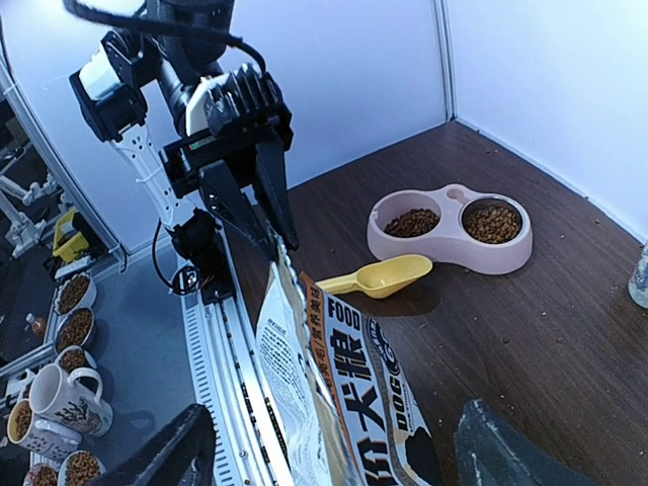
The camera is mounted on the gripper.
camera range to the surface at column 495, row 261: 51.2 cm.
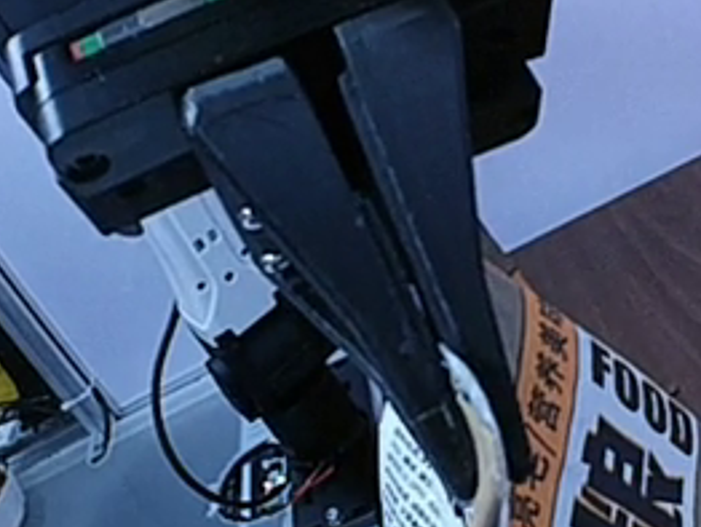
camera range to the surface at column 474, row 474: 13.5 cm.
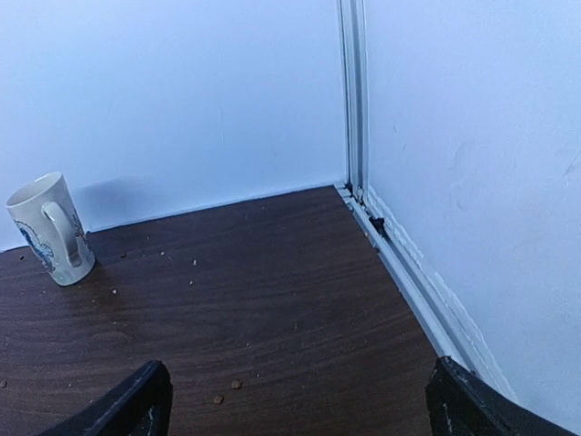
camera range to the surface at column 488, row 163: 22.3 cm.
